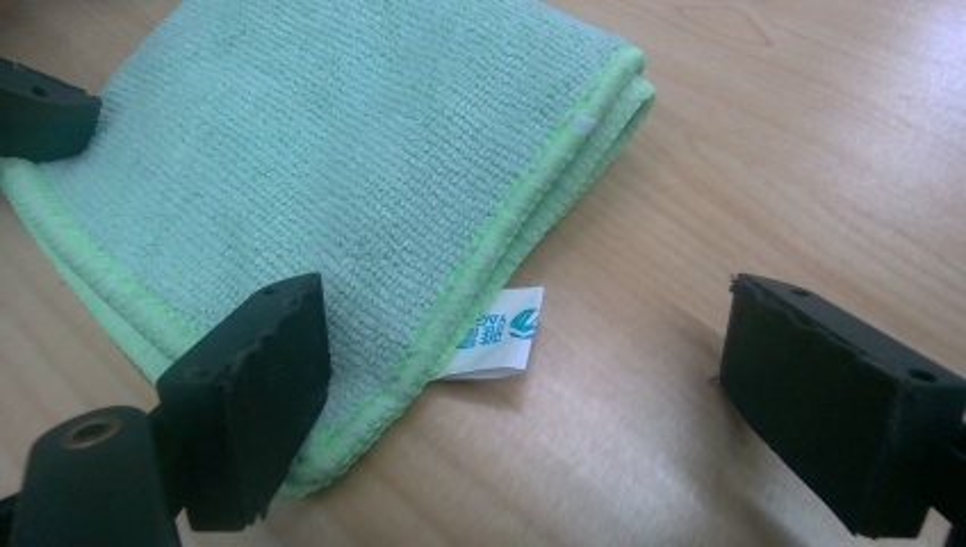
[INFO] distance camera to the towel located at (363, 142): 3.9 inches
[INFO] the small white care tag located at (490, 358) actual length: 0.9 inches
